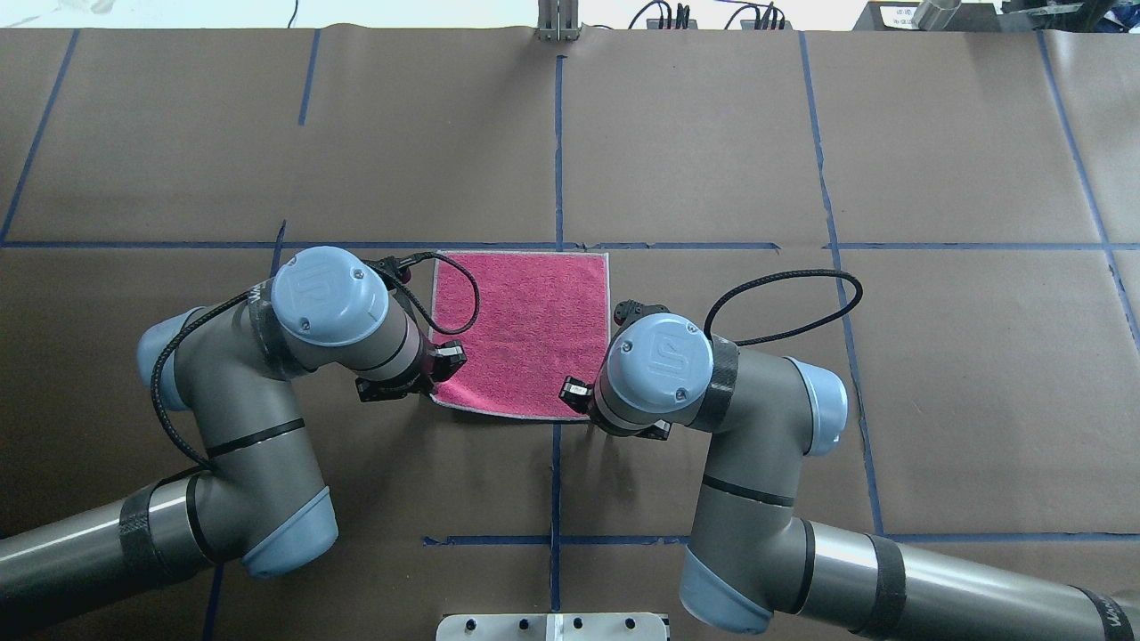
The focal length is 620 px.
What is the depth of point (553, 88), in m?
0.991
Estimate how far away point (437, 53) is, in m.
1.021
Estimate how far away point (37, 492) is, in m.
0.763
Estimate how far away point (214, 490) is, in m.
0.479
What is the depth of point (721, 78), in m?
1.006
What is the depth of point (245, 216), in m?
0.907
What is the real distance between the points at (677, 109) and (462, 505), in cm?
67.2
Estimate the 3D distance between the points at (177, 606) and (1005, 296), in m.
1.136
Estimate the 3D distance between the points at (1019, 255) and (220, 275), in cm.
114.2
